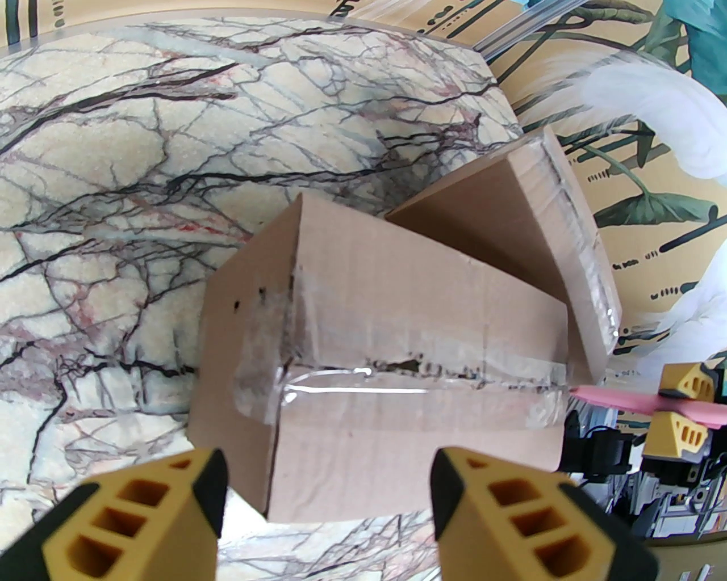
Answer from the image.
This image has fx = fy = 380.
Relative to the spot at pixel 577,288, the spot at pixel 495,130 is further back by 30 cm.
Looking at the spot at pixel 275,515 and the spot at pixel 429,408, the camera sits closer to the spot at pixel 275,515.
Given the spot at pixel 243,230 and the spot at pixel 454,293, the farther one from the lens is the spot at pixel 243,230.
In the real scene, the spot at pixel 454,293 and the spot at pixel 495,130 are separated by 52 cm, point to point.
